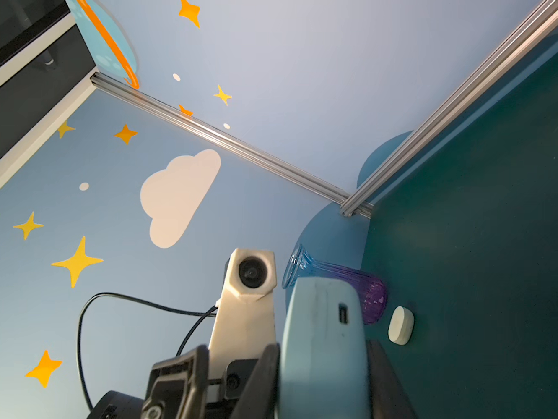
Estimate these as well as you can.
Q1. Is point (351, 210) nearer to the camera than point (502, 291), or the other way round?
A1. Point (502, 291) is the nearer one.

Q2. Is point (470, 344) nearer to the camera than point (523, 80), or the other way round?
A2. Point (470, 344) is the nearer one.

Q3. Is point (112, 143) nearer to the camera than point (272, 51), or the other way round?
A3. Point (272, 51) is the nearer one.

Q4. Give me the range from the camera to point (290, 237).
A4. About 0.866 m from the camera.

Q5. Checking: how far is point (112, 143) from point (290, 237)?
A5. 0.577 m

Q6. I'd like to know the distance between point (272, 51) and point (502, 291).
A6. I get 0.585 m.

